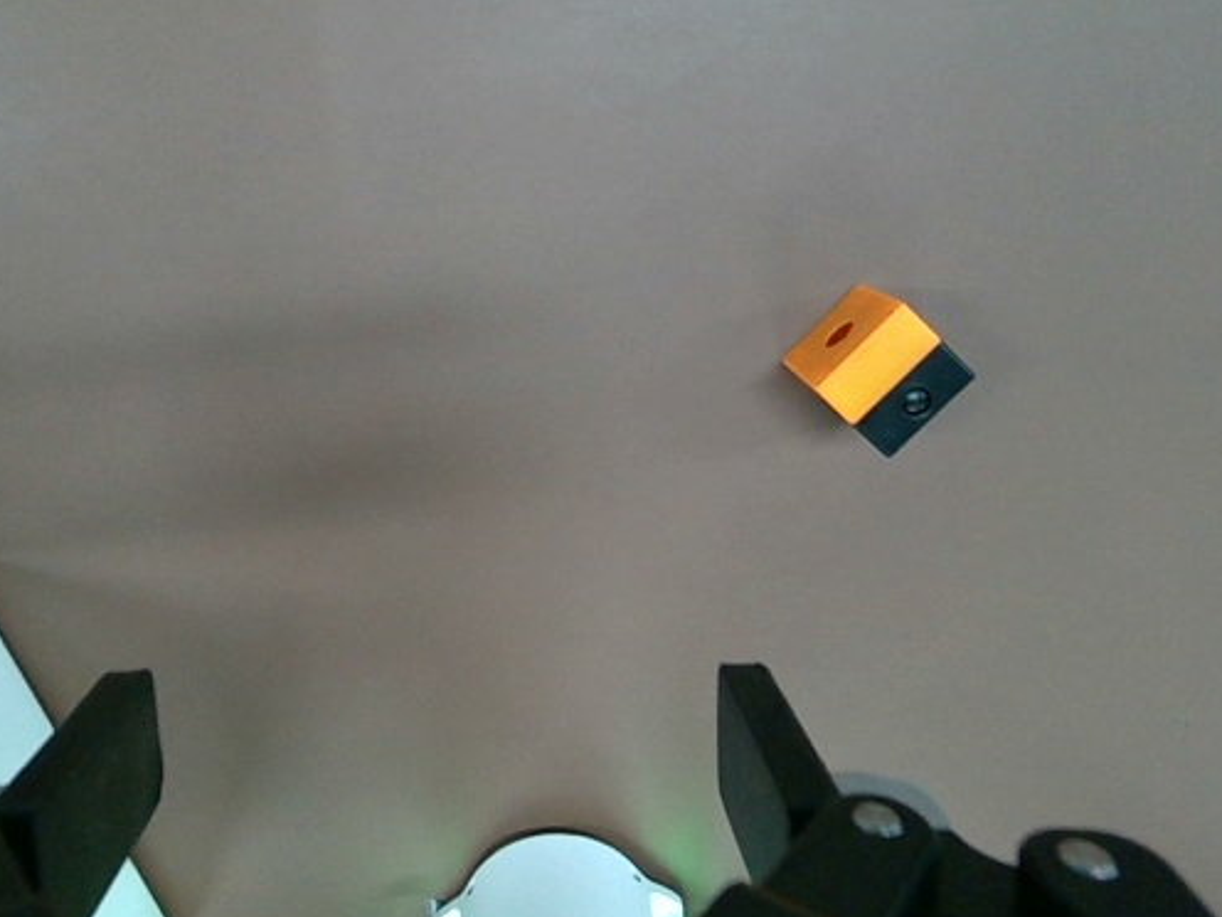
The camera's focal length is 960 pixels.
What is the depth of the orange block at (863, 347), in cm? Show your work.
Real size ≈ 7.0 cm
Opposite edges: (818, 393), (905, 306)
Size in pixels = sqrt((905 - 818)^2 + (393 - 306)^2) = 123 px
Depth = focal length * real size / size in pixels = 960 * 7.0 / 123 = 54.6 cm
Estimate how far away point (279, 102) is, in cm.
59.8
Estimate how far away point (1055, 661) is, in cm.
67.0
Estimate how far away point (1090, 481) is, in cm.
64.1
